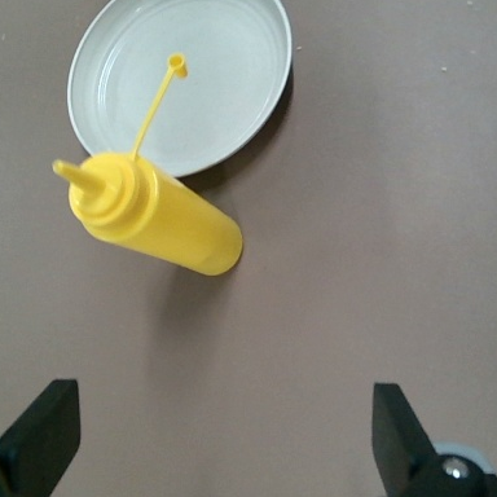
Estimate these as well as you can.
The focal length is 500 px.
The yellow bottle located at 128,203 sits one hundred fifteen millimetres from the gripper's fingertips.
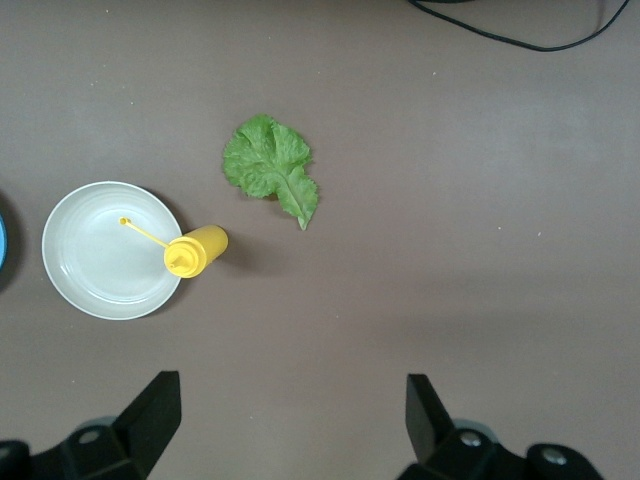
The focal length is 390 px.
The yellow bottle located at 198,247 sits three hundred five millimetres from the gripper's fingertips.
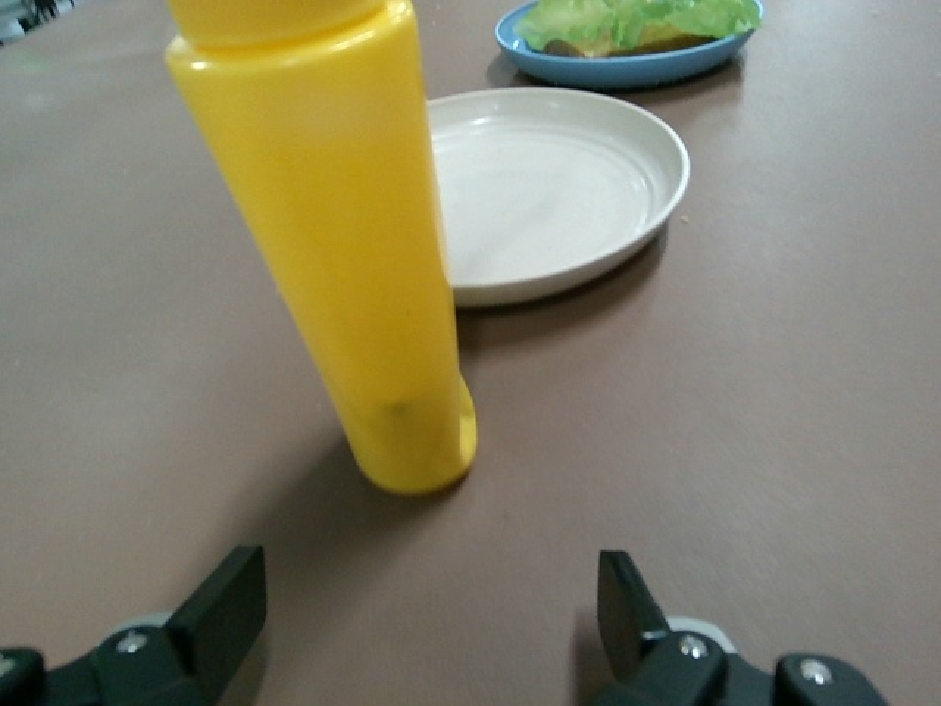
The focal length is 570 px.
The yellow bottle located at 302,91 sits one hundred twenty-six millimetres from the gripper's fingertips.
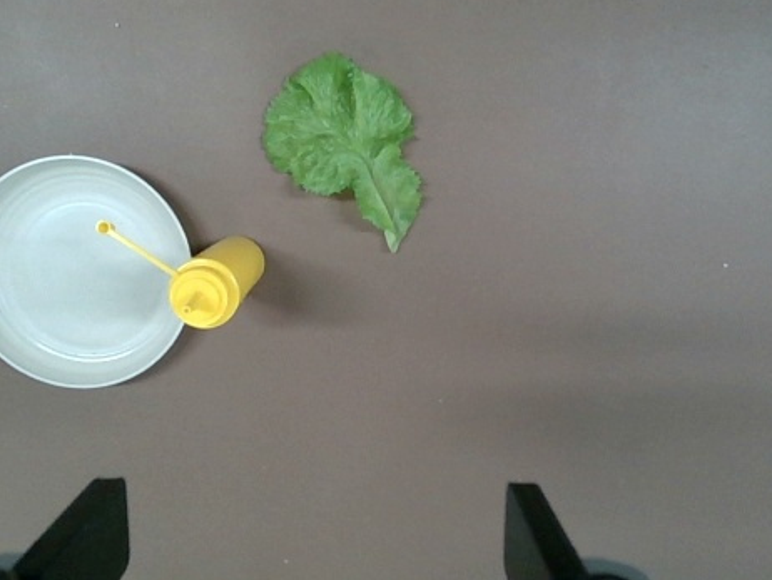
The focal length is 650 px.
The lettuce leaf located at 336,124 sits four hundred fifteen millimetres from the gripper's fingertips.
